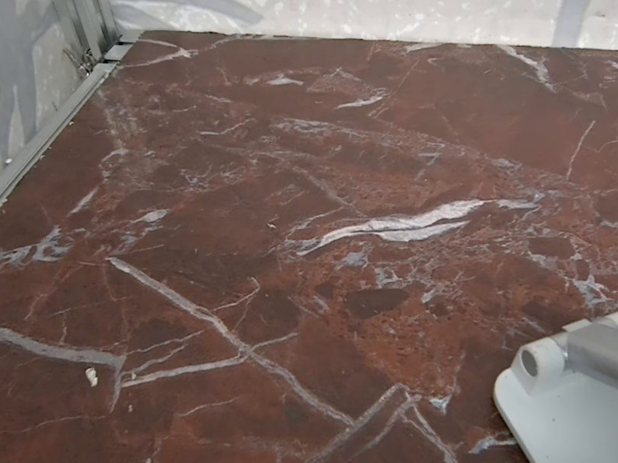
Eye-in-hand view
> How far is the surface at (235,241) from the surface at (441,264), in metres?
Roughly 0.100 m.
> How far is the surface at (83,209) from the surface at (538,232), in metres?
Roughly 0.235 m.
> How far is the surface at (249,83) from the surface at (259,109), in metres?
Roughly 0.031 m.
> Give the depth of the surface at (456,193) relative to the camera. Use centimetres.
Roughly 27.4 cm.
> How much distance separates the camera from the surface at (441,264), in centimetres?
Roughly 24.1 cm.
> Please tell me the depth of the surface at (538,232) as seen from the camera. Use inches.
Roughly 9.9 in.
